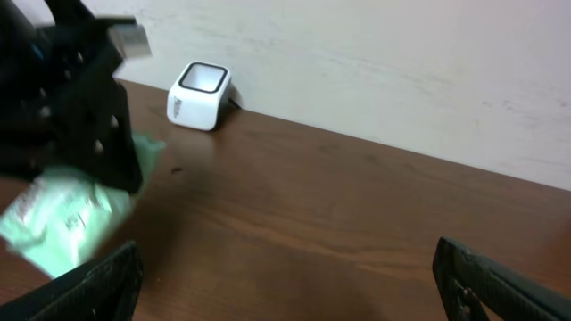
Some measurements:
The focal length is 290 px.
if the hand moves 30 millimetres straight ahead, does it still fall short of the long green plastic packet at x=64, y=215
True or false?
true
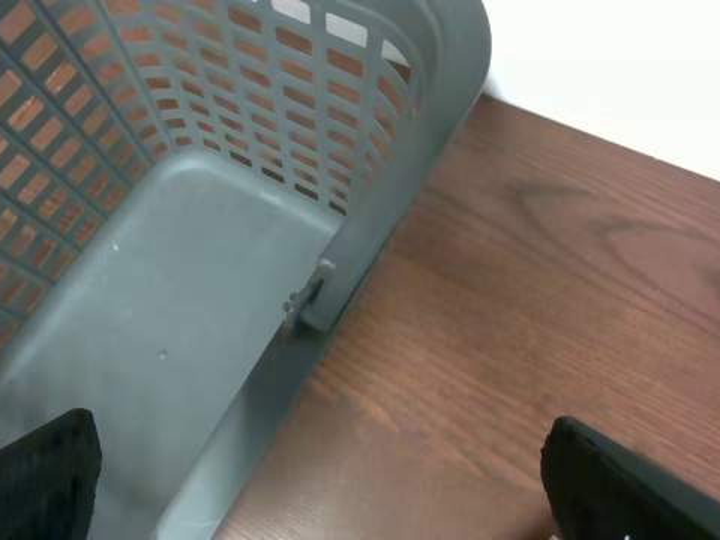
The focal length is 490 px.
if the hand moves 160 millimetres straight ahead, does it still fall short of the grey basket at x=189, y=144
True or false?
true
